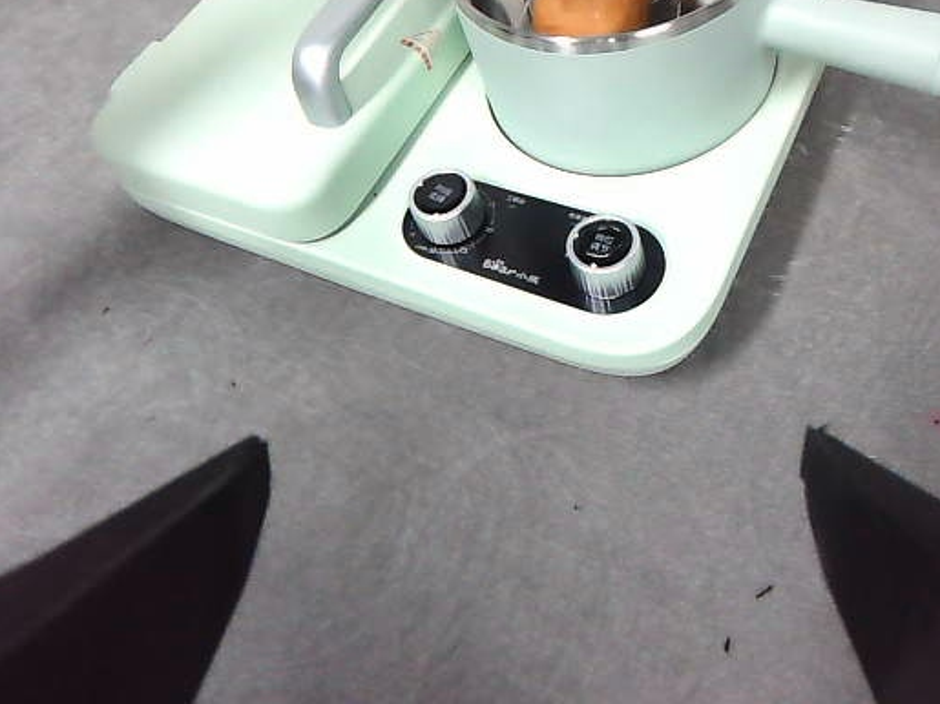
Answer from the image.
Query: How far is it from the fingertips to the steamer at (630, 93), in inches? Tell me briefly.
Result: About 10.2 in from the steamer at (630, 93).
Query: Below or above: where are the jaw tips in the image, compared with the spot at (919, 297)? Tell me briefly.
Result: The jaw tips appear below the spot at (919, 297) in the image.
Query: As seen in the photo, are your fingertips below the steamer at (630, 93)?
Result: Yes.
